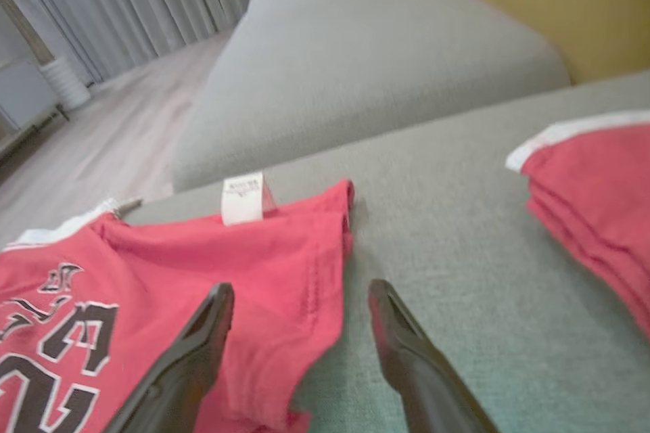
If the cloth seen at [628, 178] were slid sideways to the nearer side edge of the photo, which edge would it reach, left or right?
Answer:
right
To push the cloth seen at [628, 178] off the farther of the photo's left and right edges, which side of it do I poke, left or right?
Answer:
right
